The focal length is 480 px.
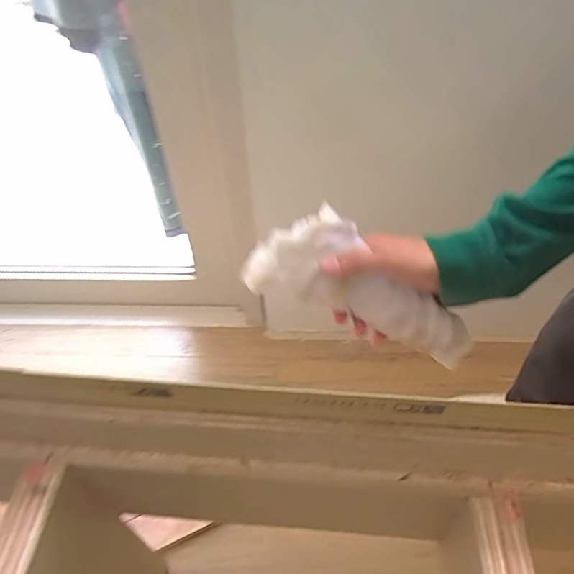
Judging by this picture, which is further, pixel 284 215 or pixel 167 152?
pixel 284 215

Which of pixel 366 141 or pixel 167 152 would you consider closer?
pixel 167 152

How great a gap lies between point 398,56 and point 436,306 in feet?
2.16

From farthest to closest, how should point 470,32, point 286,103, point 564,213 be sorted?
1. point 470,32
2. point 286,103
3. point 564,213

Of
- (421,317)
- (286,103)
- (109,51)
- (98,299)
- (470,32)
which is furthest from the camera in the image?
(98,299)

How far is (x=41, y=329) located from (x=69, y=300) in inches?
3.29

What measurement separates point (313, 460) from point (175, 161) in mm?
628

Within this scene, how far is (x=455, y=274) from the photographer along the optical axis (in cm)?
36.8

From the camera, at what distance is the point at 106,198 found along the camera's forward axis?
3.376 feet

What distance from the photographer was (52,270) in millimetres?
1018

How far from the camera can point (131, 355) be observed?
99.6 centimetres

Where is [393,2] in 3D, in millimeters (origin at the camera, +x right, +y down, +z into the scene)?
(170, -455, 771)

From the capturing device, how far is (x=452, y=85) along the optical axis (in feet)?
3.24

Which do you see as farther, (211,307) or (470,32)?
(211,307)

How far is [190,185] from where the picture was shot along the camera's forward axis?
92.9 cm

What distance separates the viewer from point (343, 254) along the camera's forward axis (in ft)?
1.26

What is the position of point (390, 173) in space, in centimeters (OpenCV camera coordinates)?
(23.6, -25.7, 109.4)

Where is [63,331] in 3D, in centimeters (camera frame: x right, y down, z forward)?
(-48.1, 9.5, 103.7)

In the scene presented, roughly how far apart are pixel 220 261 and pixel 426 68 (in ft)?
1.85

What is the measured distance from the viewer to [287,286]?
40.5 centimetres

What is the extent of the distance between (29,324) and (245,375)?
487 mm

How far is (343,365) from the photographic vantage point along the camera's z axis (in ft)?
3.25

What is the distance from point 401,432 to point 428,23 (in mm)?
755
